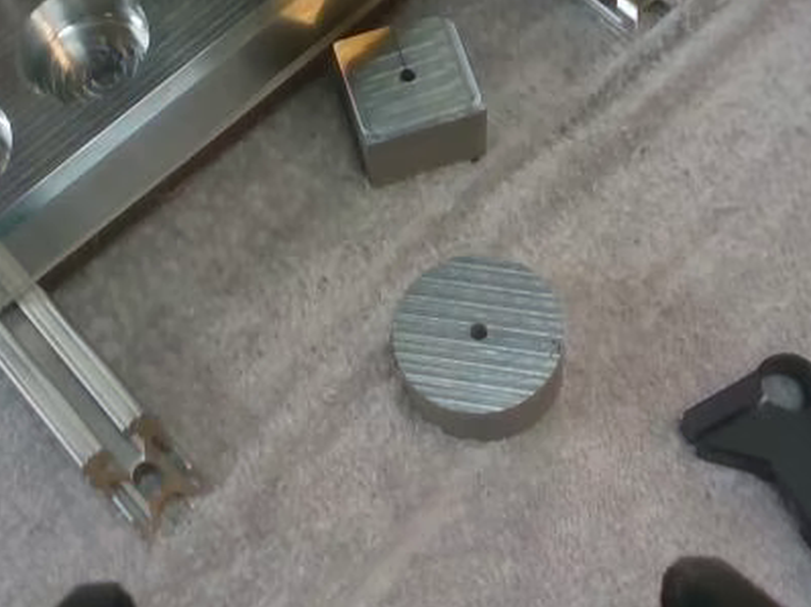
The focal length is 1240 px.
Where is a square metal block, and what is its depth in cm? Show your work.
Position in the image: (416, 104)
Opposite edges: (394, 26), (433, 168)
Apparent span = sqrt((433 - 394)^2 + (168 - 26)^2) = 147 px
Actual span ≈ 4.7 cm
Distance from the camera = focal length * actual span / apparent span = 1240 * 4.7 / 147 = 39.6 cm
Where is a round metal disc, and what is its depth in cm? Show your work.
Position in the image: (479, 322)
Opposite edges: (478, 259), (478, 438)
Apparent span = 438 - 259 = 179 px
Actual span ≈ 5.3 cm
Distance from the camera = focal length * actual span / apparent span = 1240 * 5.3 / 179 = 36.7 cm
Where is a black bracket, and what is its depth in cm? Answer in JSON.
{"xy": [783, 424], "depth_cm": 35.1}
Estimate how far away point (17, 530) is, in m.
0.382
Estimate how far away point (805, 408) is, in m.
0.352
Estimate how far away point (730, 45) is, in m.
0.411
